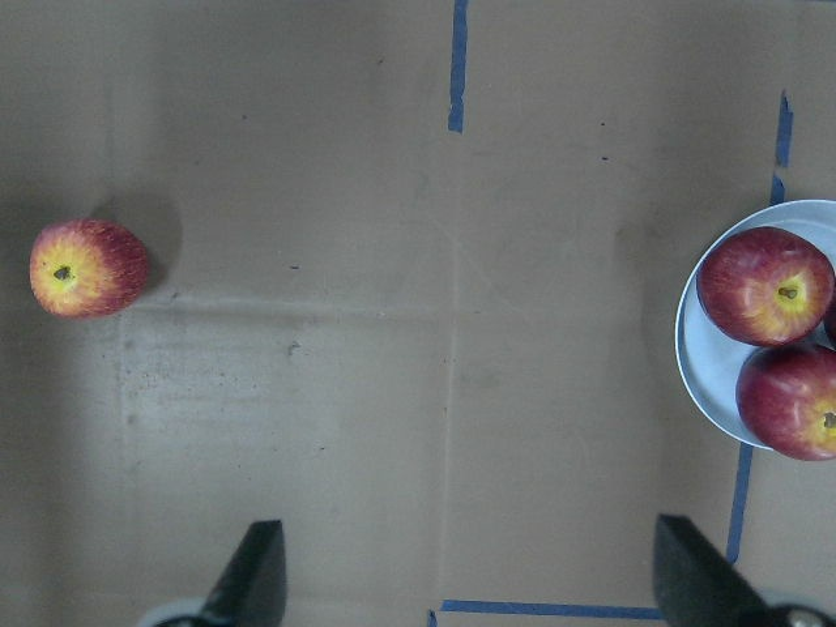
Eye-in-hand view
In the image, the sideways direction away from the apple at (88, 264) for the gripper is right.
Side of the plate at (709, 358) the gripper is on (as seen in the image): left
